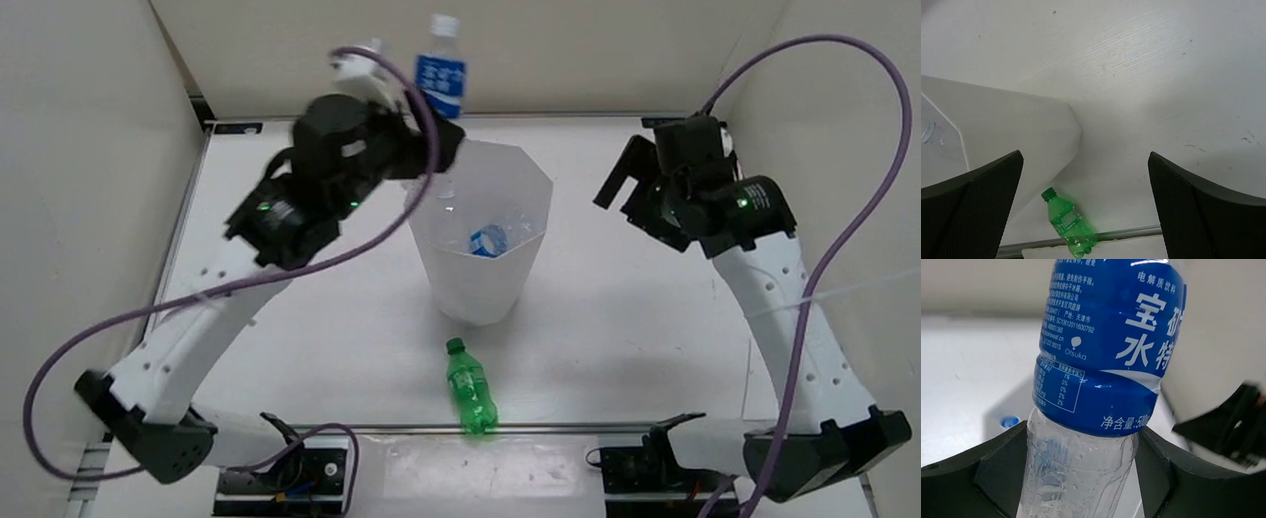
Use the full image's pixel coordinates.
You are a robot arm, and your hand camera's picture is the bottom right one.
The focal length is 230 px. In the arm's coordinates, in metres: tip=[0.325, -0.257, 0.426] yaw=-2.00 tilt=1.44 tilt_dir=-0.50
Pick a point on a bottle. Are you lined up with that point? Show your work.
Bottle: at (1094, 399)
Where the gripper would land if lowered vertically: (1081, 426)
Gap right in the image ≈ -0.020 m (measured in the arm's xy plane; from this camera angle, the point appears right of the landing spot)
Gap up in the image ≈ -0.014 m (measured in the arm's xy plane; from this camera angle, the point appears above the landing spot)
Image right, in the arm's axes = (cos(yaw), sin(yaw)) = (cos(-2.00), sin(-2.00)) = (-0.416, -0.909)
Image up, in the arm's axes = (-sin(yaw), cos(yaw)) = (0.909, -0.416)
Move = gap right × image right + gap up × image up = -0.020 × (-0.416, -0.909) + (-0.014) × (0.909, -0.416) = (-0.004, 0.024) m
Goal = tip + move = (0.325, -0.257) + (-0.004, 0.024) = (0.321, -0.233) m
Distance to move = √((-0.004)² + 0.024²) = 0.024 m
Lined up (within 0.02 m)? 0.024 ≥ 0.02, so no
